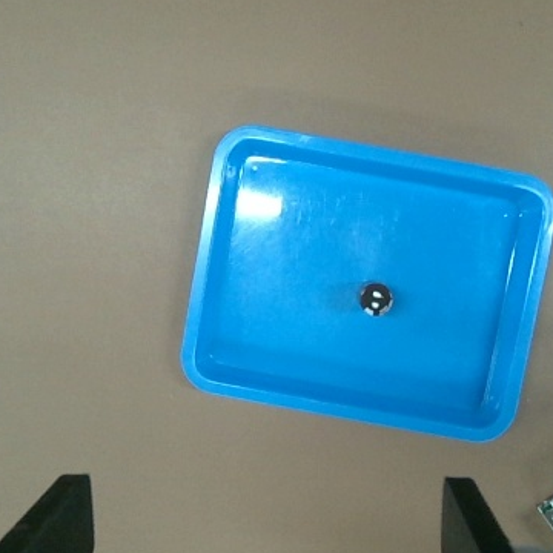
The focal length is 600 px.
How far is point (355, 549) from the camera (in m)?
0.627
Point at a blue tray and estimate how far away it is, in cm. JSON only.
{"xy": [315, 218], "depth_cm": 60.1}
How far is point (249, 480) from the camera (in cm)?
62.3
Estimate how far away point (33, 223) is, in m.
0.607
